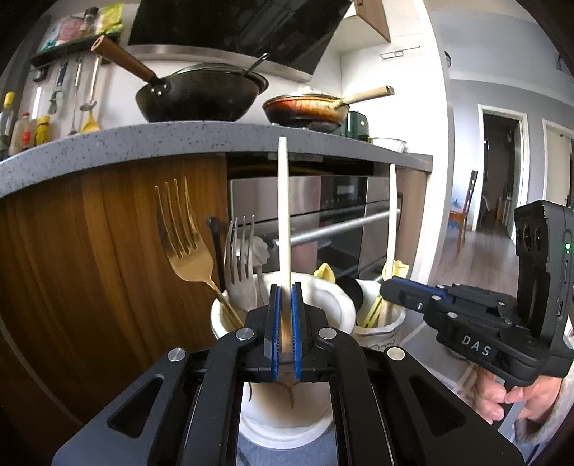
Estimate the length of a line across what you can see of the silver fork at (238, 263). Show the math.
True size ≈ 1.9 cm
Edges: (224, 264), (252, 263)
Apparent size = √((252 - 224)² + (264 - 263)²) = 28 px
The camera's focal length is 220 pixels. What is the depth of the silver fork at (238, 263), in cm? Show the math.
Depth = focal length × true size / apparent size = 220 × 1.9 / 28 = 14.9 cm
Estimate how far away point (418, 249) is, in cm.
105.8
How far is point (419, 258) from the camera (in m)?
1.062
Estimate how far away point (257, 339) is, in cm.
7.8
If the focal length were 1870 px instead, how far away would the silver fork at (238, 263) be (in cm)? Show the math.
Depth = focal length × true size / apparent size = 1870 × 1.9 / 28 = 126.9 cm
